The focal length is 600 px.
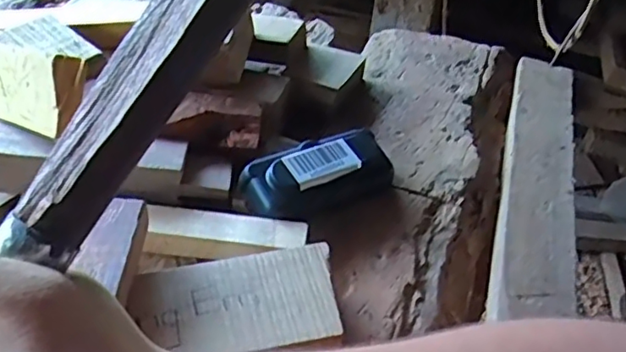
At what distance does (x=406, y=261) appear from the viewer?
0.389 meters

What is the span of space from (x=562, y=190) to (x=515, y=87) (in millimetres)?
148

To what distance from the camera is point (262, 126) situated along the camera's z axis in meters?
0.450

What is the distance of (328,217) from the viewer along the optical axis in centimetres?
39.4

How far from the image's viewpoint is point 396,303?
1.200 feet

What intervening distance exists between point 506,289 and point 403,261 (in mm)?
65

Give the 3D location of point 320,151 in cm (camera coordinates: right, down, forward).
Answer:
(0.5, -1.7, 41.1)

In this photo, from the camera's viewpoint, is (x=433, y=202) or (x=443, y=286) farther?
(x=433, y=202)

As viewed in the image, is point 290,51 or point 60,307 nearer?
point 60,307

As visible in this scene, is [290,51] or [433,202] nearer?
[433,202]

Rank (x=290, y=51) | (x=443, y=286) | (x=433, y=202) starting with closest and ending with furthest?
(x=443, y=286)
(x=433, y=202)
(x=290, y=51)

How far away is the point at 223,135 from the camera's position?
434 millimetres

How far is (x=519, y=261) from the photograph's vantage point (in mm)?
384

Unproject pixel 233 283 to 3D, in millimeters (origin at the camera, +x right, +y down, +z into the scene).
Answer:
(-43, 57, 320)

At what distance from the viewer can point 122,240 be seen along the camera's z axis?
30.3cm

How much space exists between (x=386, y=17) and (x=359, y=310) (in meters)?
1.156

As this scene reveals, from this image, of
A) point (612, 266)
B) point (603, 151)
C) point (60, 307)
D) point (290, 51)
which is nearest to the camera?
point (60, 307)

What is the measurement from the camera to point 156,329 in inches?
11.72

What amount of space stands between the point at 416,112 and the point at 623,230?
1.079 meters

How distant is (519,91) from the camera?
0.541 metres

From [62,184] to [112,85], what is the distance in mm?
38

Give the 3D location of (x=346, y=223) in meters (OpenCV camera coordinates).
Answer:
(0.022, 0.032, 0.397)

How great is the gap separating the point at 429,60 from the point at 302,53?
0.432 ft
